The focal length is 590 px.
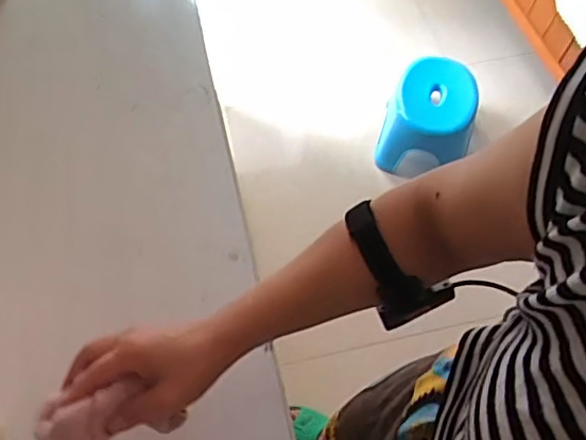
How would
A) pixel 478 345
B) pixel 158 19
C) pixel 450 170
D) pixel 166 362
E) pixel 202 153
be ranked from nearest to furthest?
pixel 450 170 → pixel 166 362 → pixel 478 345 → pixel 202 153 → pixel 158 19

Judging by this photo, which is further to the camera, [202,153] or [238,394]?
[202,153]

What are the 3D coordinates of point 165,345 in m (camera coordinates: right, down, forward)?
(-0.105, 0.103, 0.483)

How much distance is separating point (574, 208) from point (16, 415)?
564 mm

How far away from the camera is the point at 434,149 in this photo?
1.58 meters

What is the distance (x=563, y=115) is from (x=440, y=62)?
4.706ft

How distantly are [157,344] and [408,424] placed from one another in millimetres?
274

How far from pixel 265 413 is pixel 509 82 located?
1593 millimetres

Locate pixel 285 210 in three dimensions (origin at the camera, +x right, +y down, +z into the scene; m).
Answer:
(-0.022, -0.025, 1.586)

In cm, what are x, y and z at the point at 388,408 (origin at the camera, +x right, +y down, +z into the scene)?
(10.9, 21.7, 69.9)

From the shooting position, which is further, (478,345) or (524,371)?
(478,345)

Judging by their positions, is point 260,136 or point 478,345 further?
point 260,136

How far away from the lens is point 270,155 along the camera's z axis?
164.1 cm

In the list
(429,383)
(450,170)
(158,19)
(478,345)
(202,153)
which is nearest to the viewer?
(450,170)

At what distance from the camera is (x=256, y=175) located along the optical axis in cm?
159.3

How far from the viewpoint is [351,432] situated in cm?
80.3

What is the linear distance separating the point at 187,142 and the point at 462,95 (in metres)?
1.05

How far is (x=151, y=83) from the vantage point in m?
0.82

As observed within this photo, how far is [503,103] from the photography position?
1878 millimetres

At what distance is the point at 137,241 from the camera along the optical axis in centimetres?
77.9

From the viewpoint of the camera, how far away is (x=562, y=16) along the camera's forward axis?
60.79 inches

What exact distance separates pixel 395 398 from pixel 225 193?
12.62 inches

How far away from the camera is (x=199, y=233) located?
2.509 feet
